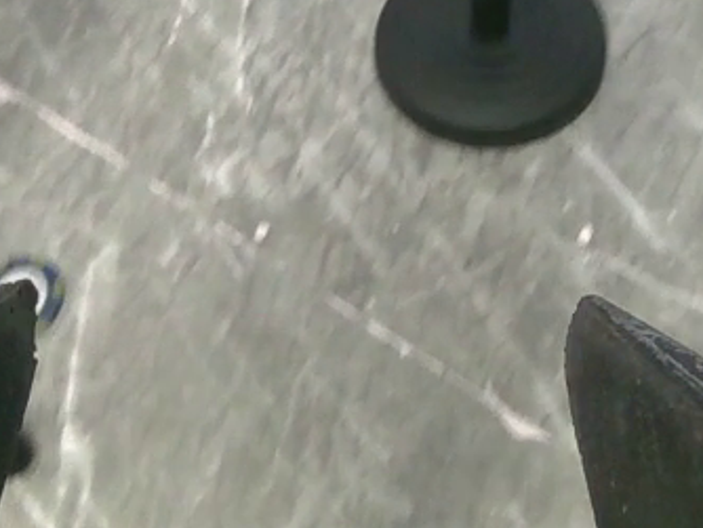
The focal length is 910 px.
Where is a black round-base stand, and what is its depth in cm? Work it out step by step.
Location: (491, 91)
Edges: (375, 48), (605, 48)
Size in the image = 605 - 375 = 230 px
Real size ≈ 10.7 cm
Depth = focal length * real size / size in the image = 910 * 10.7 / 230 = 42.3 cm
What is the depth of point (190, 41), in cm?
46.5
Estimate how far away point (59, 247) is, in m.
0.42
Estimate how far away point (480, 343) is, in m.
0.38
